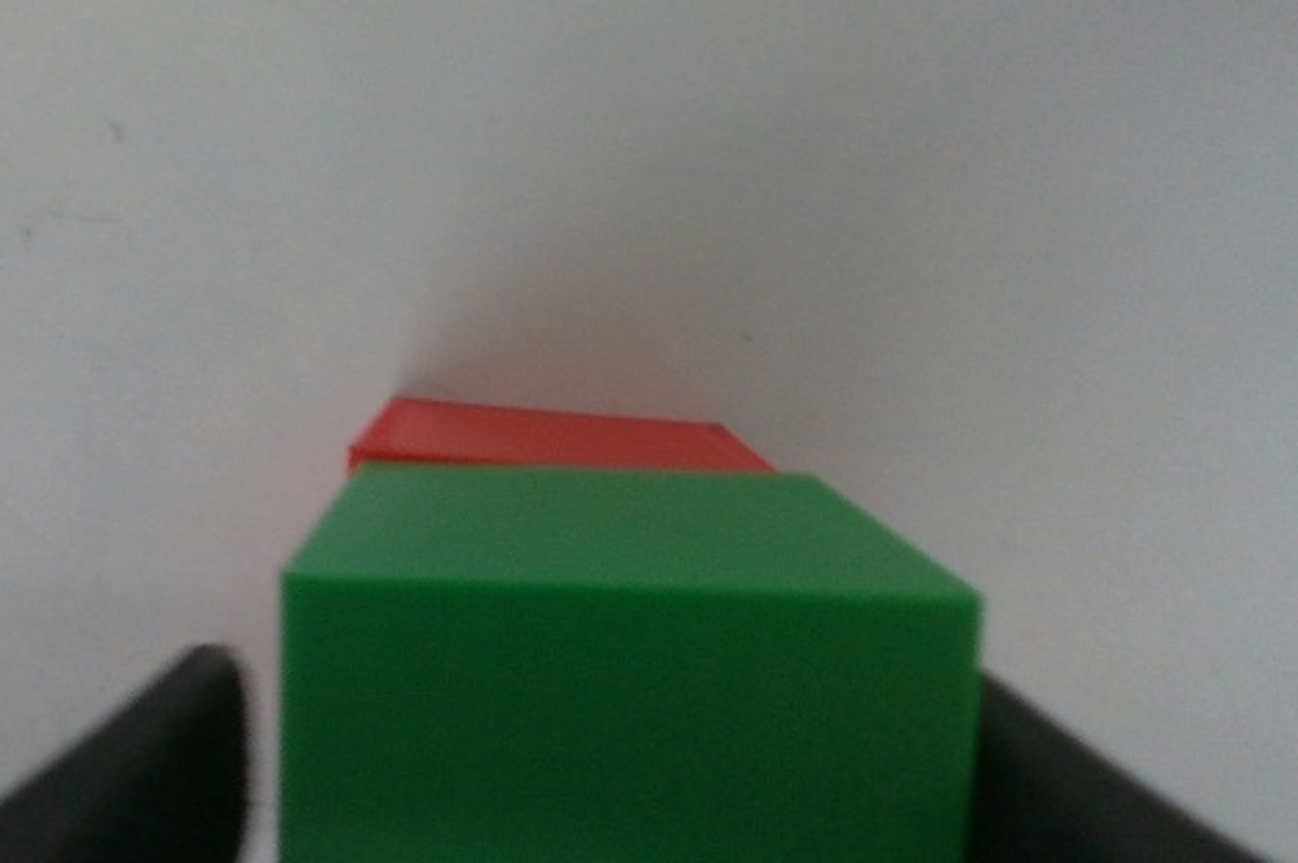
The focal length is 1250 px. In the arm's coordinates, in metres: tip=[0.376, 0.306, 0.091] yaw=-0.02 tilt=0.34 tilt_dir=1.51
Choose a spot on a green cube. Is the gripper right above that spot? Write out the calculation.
Green cube: pixel (632, 687)
Spot straight below the gripper: (557, 753)
Gap right in the picture ≈ 0.004 m
Gap up in the picture ≈ 0.013 m
Picture right, in the arm's axes = (cos(yaw), sin(yaw)) = (cos(-0.02), sin(-0.02)) = (1.000, -0.020)
Picture up, in the arm's axes = (-sin(yaw), cos(yaw)) = (0.020, 1.000)
Move = gap right × picture right + gap up × picture up = 0.004 × (1.000, -0.020) + 0.013 × (0.020, 1.000) = (0.004, 0.013) m
Goal = tip + move = (0.376, 0.306) + (0.004, 0.013) = (0.380, 0.319) m
Length of the move = √(0.004² + 0.013²) = 0.014 m
Lined up (within 0.02 m)? 0.014 < 0.02, so yes
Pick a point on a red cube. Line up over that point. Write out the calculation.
Red cube: pixel (554, 435)
Spot straight below the gripper: (557, 753)
Gap right in the picture ≈ 0.003 m
Gap up in the picture ≈ 0.028 m
Picture right, in the arm's axes = (cos(yaw), sin(yaw)) = (cos(-0.02), sin(-0.02)) = (1.000, -0.020)
Picture up, in the arm's axes = (-sin(yaw), cos(yaw)) = (0.020, 1.000)
Move = gap right × picture right + gap up × picture up = 0.003 × (1.000, -0.020) + 0.028 × (0.020, 1.000) = (0.004, 0.028) m
Goal = tip + move = (0.376, 0.306) + (0.004, 0.028) = (0.380, 0.334) m
Length of the move = √(0.004² + 0.028²) = 0.028 m
Lined up already (within 0.02 m)? 0.028 ≥ 0.02, so no
